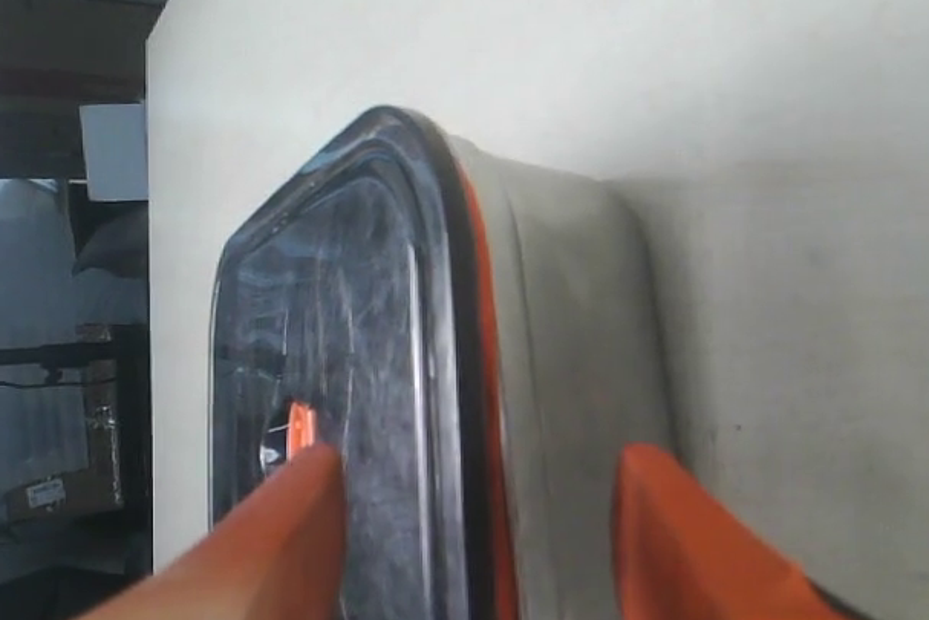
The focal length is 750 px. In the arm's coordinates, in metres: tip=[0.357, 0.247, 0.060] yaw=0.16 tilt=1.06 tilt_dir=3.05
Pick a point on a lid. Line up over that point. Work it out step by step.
Lid: pixel (348, 322)
Going straight down, the gripper lands at: (802, 433)
Gap right in the picture ≈ -0.060 m
Gap up in the picture ≈ 0.020 m
Picture right, in the arm's axes = (cos(yaw), sin(yaw)) = (cos(0.16), sin(0.16)) = (0.987, 0.159)
Picture up, in the arm's axes = (-sin(yaw), cos(yaw)) = (-0.159, 0.987)
Move = gap right · picture right + gap up · picture up = -0.060 · (0.987, 0.159) + 0.020 · (-0.159, 0.987) = (-0.062, 0.010) m
Goal = tip + move = (0.357, 0.247) + (-0.062, 0.010) = (0.295, 0.257) m
Length of the move = √((-0.062)² + 0.010²) = 0.063 m
Lined up to begin with (within 0.02 m)? 0.063 ≥ 0.02, so no
